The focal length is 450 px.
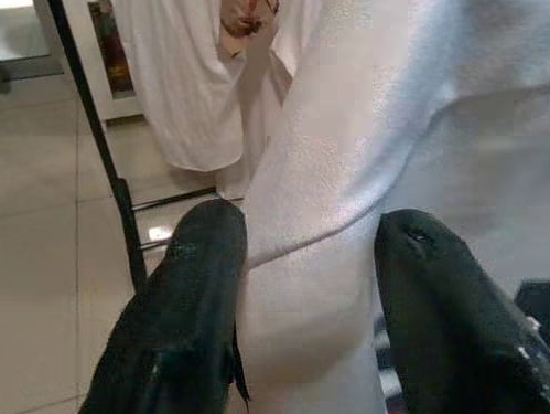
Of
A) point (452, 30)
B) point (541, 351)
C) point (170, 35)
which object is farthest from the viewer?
point (170, 35)

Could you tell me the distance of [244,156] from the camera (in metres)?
1.055

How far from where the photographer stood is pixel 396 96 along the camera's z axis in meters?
0.092

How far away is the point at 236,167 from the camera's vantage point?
1.120m

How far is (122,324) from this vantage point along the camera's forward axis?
0.065 m

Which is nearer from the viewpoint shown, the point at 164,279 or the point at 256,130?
the point at 164,279

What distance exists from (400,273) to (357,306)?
2.0cm

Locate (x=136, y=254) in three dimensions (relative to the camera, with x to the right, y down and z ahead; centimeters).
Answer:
(-32.5, 11.1, 105.1)

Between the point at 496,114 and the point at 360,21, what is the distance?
0.043 metres

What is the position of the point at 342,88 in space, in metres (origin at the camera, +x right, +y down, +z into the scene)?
(0.014, -0.025, 0.094)

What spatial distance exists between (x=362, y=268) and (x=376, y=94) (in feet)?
0.122

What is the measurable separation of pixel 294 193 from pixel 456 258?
0.122ft

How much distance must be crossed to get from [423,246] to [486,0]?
54 mm

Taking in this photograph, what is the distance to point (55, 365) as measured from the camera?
0.910m

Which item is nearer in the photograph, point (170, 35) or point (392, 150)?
point (392, 150)

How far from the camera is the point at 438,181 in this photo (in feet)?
0.396

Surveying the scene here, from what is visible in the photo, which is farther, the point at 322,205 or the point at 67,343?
the point at 67,343

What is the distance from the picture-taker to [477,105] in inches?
4.19

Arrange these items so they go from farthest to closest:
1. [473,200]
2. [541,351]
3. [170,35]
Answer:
[170,35] > [473,200] > [541,351]

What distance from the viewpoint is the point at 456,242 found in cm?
8.1

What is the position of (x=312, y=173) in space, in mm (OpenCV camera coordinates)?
(8, -7, 97)

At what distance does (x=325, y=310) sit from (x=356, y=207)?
0.95 inches

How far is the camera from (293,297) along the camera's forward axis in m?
0.099
